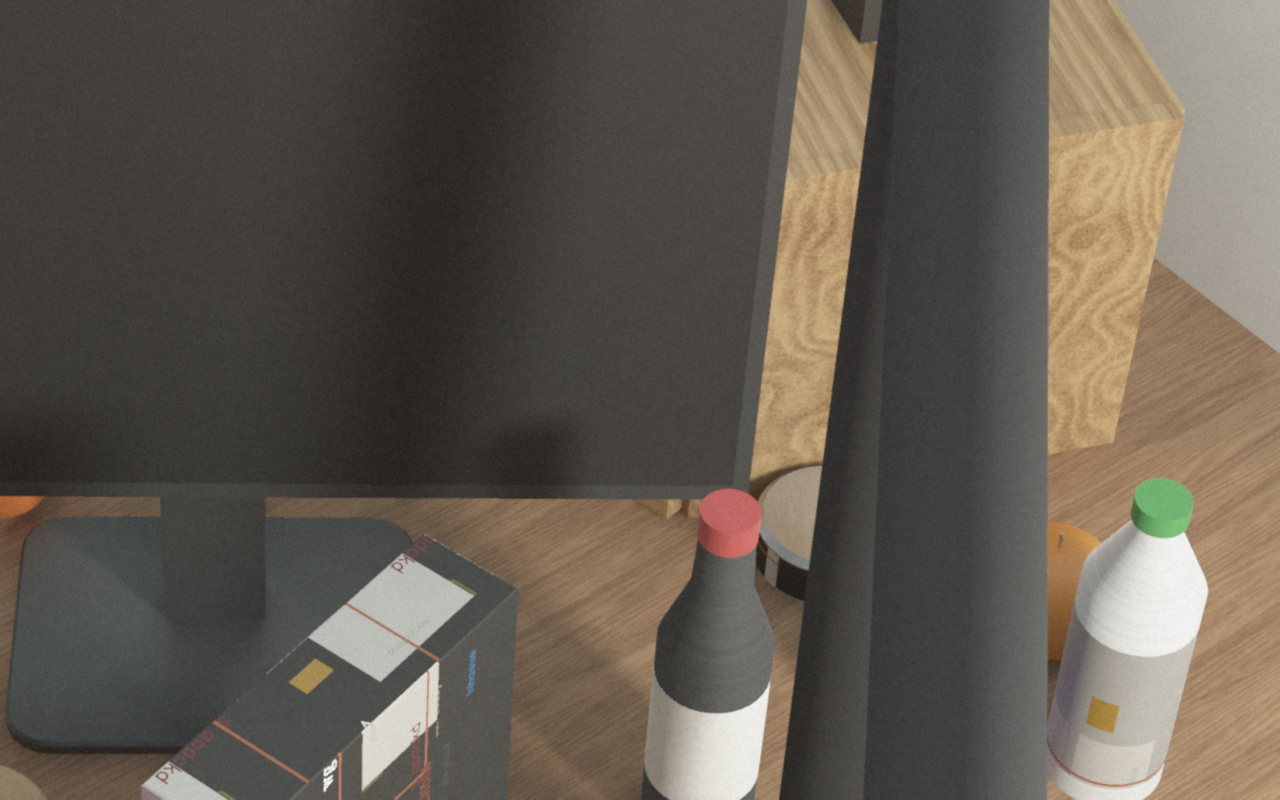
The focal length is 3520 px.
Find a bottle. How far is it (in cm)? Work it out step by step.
Position in the image: (1127, 652)
Edges: (1069, 627), (1191, 654)
Size in the image = sqrt((1191 - 1069)**2 + (654 - 627)**2) = 125 px
Physical size ~ 6.4 cm
Distance = focal length * physical size / size in the image = 3520 * 6.4 / 125 = 180.2 cm
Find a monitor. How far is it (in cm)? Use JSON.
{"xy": [355, 303], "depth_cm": 176.7}
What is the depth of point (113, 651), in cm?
191.7
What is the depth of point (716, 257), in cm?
175.8
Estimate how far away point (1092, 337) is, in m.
2.026
